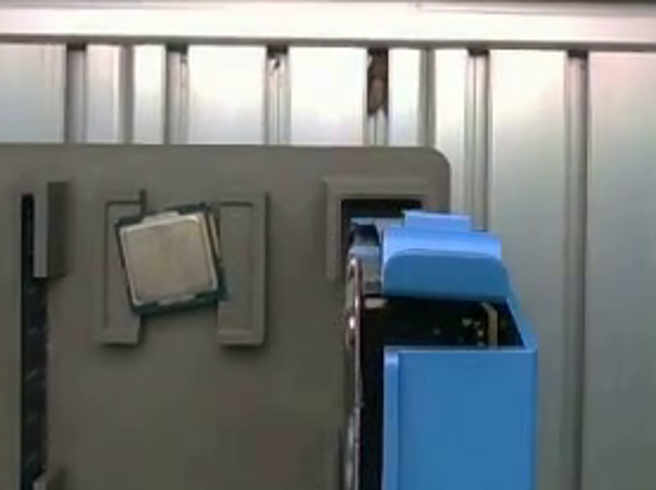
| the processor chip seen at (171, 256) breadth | 4 cm |
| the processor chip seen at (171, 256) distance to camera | 35 cm |
